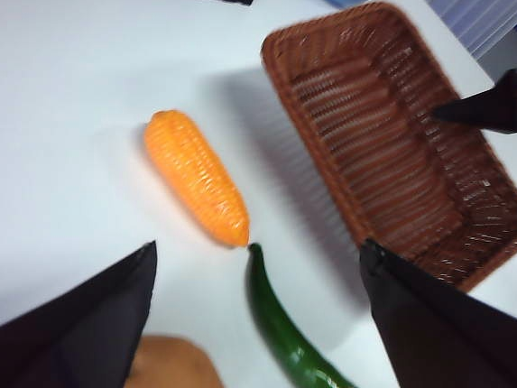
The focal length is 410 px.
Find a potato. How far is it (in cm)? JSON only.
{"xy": [172, 365], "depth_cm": 23.0}
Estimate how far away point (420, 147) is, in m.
0.475
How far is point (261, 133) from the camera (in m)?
0.458
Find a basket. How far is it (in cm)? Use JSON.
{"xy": [397, 152], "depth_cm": 46.8}
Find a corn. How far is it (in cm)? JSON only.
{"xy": [198, 174], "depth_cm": 33.5}
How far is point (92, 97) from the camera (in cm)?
38.1
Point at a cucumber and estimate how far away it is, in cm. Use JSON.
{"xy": [284, 325], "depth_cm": 31.7}
